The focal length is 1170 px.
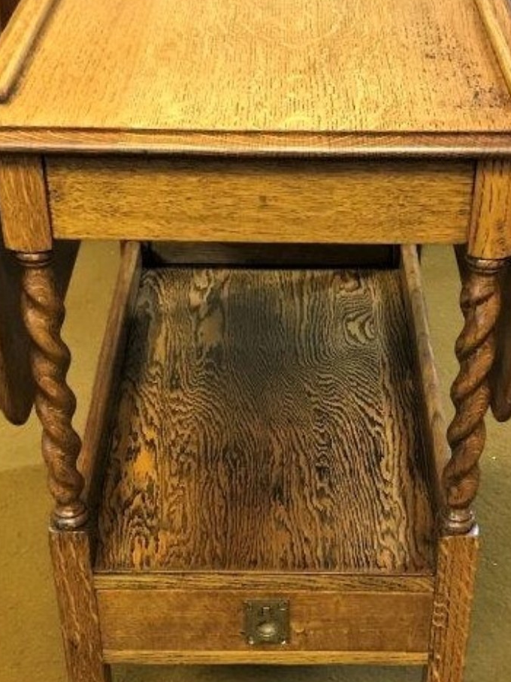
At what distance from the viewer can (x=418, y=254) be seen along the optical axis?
5.90ft

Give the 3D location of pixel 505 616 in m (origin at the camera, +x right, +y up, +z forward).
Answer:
(0.34, -0.37, 1.57)

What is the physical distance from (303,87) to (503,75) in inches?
7.6

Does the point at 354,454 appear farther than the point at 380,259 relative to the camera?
No

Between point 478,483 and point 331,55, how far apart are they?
1.48 feet

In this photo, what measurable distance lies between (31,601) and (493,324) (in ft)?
2.74

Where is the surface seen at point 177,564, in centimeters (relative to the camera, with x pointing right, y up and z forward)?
(-9, -24, 127)

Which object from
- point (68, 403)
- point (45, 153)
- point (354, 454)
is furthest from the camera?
point (354, 454)

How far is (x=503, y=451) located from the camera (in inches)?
73.3

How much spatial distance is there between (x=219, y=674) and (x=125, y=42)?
81 cm

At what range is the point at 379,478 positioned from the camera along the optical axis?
1.40m

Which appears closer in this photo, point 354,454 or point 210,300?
point 354,454

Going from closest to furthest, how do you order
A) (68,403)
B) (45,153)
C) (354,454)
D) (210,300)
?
(45,153)
(68,403)
(354,454)
(210,300)

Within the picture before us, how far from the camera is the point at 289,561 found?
128 cm

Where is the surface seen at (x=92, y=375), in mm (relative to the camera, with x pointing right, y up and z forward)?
(-288, -61, 2063)

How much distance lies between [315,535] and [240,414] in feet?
0.82

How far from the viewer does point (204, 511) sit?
135 cm

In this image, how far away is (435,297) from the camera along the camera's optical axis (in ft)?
7.46

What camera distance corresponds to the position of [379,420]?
59.1 inches

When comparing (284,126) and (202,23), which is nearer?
(284,126)

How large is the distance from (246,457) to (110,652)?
29cm

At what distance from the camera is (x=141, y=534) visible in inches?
51.8

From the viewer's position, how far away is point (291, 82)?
108 centimetres
